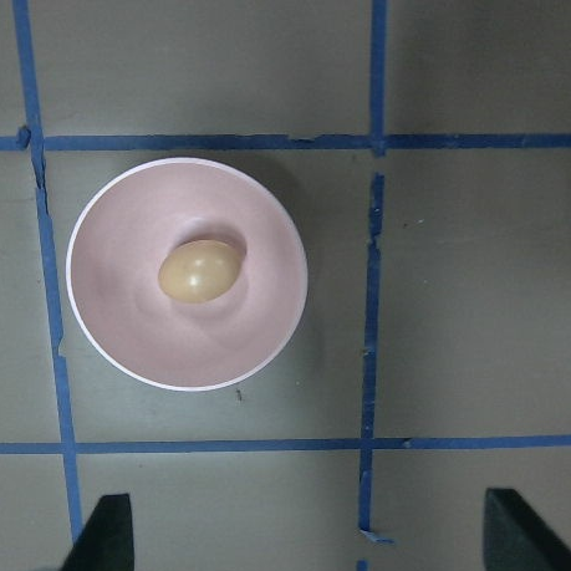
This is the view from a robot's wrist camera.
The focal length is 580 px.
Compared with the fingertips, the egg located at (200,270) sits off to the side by 2.1 inches to the left.
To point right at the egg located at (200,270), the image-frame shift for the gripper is up.
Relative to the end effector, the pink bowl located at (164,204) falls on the left.
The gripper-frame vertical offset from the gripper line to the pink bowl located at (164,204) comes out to 3.8 inches up.
